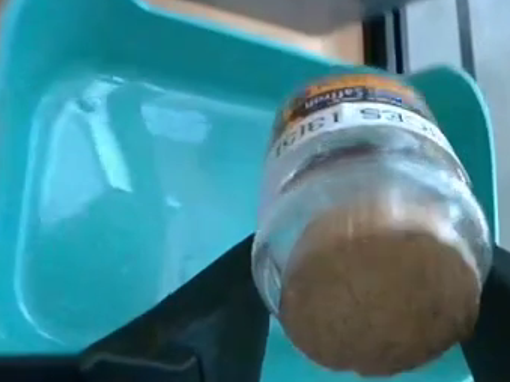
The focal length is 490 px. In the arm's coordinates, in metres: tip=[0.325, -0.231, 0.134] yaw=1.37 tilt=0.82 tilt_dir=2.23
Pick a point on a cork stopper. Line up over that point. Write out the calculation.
Cork stopper: pixel (381, 288)
Where the gripper would land: (149, 273)
Gap right in the image ≈ -0.021 m (as if seen from straight overhead; perspective puts the point's pixel right of the landing spot)
Gap up in the image ≈ -0.006 m
Image right, in the arm's axes = (cos(yaw), sin(yaw)) = (cos(1.37), sin(1.37)) = (0.199, 0.980)
Image up, in the arm's axes = (-sin(yaw), cos(yaw)) = (-0.980, 0.199)
Move = gap right * image right + gap up * image up = -0.021 * (0.199, 0.980) + (-0.006) * (-0.980, 0.199) = (0.002, -0.022) m
Goal = tip + move = (0.325, -0.231) + (0.002, -0.022) = (0.327, -0.253) m
Distance to move = sqrt(0.002^2 + (-0.022)^2) = 0.022 m
Already lined up (within 0.02 m)? 0.022 >= 0.02, so no
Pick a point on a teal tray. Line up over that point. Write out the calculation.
Teal tray: pixel (136, 92)
Where the gripper would land: (149, 273)
Gap right in the image ≈ -0.014 m
Gap up in the image ≈ 0.083 m
Image right, in the arm's axes = (cos(yaw), sin(yaw)) = (cos(1.37), sin(1.37)) = (0.199, 0.980)
Image up, in the arm's axes = (-sin(yaw), cos(yaw)) = (-0.980, 0.199)
Move = gap right * image right + gap up * image up = -0.014 * (0.199, 0.980) + 0.083 * (-0.980, 0.199) = (-0.084, 0.003) m
Goal = tip + move = (0.325, -0.231) + (-0.084, 0.003) = (0.241, -0.228) m
Distance to move = sqrt((-0.084)^2 + 0.003^2) = 0.084 m
Already lined up (within 0.02 m)? 0.084 >= 0.02, so no
